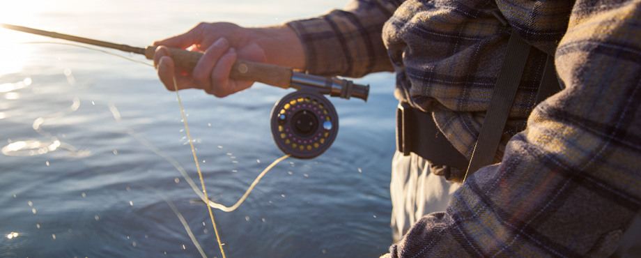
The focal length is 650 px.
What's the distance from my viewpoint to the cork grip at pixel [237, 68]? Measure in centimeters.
~80.7 cm

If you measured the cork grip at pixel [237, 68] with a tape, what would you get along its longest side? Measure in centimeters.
~18.4 cm

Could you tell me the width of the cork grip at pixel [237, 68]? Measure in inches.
~0.9 in

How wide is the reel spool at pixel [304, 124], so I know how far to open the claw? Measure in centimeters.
~8.6 cm

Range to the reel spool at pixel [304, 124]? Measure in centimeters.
~81.4 cm

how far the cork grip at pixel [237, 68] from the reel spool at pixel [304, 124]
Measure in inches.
~4.3 in

